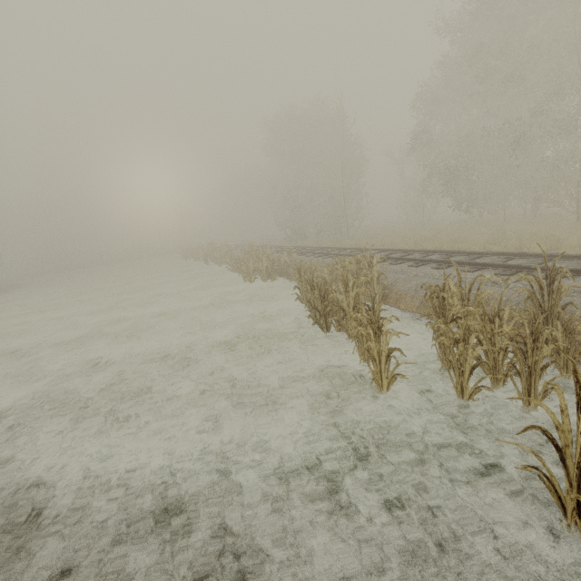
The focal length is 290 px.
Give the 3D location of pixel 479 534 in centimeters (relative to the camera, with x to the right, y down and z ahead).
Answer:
(185, 238, 284)

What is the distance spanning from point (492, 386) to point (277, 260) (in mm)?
12185

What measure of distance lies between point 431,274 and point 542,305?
4313 mm

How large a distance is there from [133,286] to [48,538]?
76.2ft

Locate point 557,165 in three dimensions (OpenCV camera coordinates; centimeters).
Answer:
(1517, -708, 1648)

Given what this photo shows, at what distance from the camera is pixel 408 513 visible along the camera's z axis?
10.3 feet

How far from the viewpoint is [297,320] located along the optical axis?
9750mm

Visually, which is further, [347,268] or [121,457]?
[347,268]

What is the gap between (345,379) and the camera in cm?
584

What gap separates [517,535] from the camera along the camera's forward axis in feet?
9.13

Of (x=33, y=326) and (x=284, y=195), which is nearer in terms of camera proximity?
(x=33, y=326)

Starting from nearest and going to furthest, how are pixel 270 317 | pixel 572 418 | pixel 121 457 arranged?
pixel 572 418, pixel 121 457, pixel 270 317

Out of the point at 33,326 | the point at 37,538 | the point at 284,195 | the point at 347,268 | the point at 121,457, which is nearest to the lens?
the point at 37,538

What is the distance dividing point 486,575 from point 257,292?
1269cm

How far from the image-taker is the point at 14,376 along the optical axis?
8.55 m

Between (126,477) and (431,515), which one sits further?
(126,477)

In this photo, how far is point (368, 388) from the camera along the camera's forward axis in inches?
213

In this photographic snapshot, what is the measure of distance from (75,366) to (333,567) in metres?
8.98

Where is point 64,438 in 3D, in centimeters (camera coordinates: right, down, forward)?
(-410, 270, 528)

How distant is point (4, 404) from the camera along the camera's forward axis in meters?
6.89

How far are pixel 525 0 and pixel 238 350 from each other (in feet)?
77.7

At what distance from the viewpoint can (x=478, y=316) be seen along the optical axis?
175 inches
